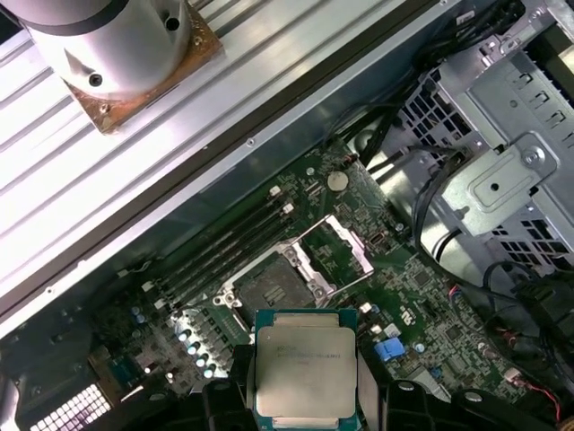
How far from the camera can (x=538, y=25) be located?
22.8 centimetres

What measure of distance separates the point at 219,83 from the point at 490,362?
1.264 ft

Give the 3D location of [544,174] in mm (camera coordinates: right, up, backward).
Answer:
(193, 33, -262)

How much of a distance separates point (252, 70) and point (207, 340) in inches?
10.95

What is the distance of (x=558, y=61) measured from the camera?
26.6cm

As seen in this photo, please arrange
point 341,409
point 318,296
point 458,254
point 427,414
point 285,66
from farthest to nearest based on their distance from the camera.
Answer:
1. point 285,66
2. point 458,254
3. point 318,296
4. point 341,409
5. point 427,414

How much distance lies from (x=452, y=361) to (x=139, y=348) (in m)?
0.296

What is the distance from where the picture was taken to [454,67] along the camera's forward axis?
27.0 cm

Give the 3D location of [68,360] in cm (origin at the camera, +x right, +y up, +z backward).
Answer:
(-16.2, -10.5, -26.3)

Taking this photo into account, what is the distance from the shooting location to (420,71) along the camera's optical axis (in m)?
0.304

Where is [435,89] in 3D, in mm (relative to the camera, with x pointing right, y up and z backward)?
(118, 101, -277)

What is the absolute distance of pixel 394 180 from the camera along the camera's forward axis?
36.0 cm

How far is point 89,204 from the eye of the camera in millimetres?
371

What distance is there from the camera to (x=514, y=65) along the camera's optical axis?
10.55 inches

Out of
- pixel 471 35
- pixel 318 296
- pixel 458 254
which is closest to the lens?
pixel 471 35

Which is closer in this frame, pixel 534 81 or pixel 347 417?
pixel 347 417

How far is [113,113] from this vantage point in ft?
1.202

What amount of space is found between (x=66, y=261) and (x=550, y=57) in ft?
1.179

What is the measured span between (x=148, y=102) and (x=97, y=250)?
0.228m

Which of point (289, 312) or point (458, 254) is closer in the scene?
point (289, 312)

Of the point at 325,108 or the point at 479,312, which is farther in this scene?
the point at 479,312

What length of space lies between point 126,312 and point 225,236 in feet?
0.390

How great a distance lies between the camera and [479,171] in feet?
0.861
